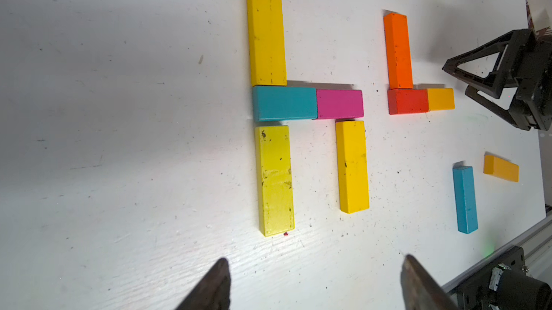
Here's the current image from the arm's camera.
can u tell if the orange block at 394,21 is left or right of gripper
right
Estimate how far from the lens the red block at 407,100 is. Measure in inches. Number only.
12.1
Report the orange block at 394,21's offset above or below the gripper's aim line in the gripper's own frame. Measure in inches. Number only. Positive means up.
2.3
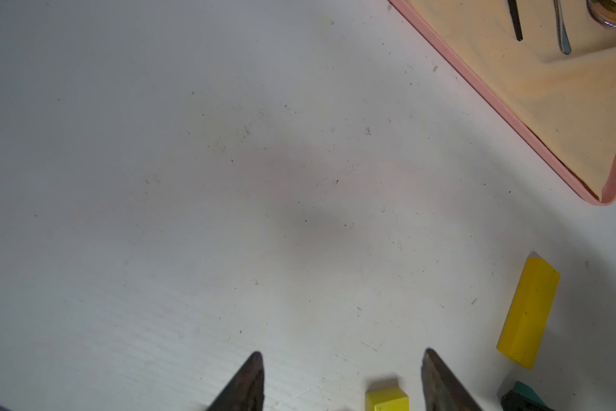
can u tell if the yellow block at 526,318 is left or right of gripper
right
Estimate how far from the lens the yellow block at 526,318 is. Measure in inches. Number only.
9.0
